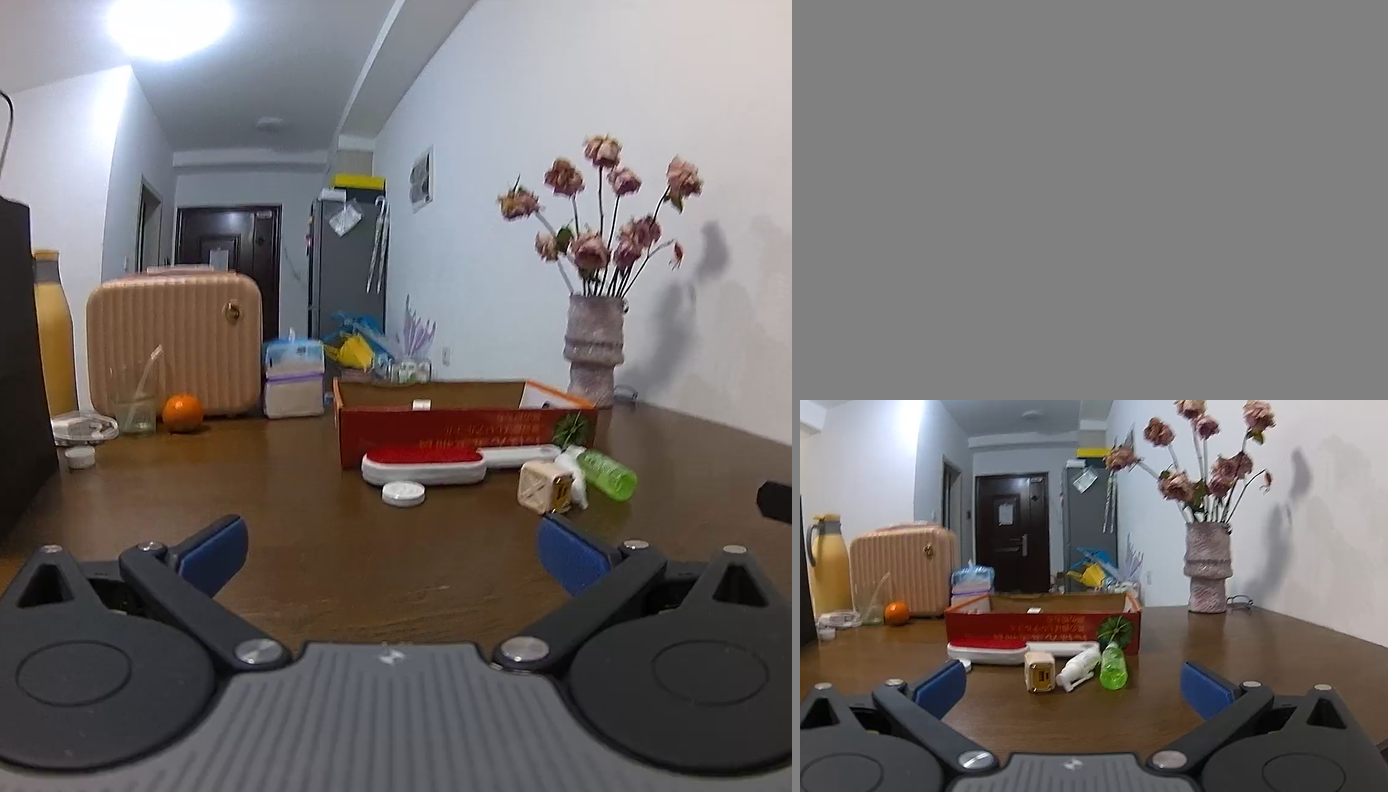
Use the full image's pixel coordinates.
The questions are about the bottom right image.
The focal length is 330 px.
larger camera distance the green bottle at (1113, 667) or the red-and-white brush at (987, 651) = the red-and-white brush
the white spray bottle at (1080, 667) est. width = 3 centimetres
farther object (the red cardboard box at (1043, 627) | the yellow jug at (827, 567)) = the yellow jug
